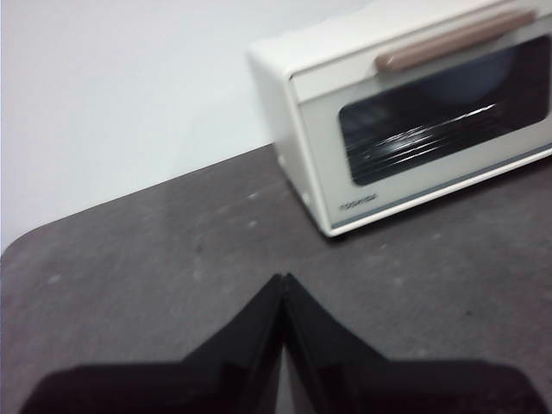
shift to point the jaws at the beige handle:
104mm right, 76mm up
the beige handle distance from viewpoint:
306mm
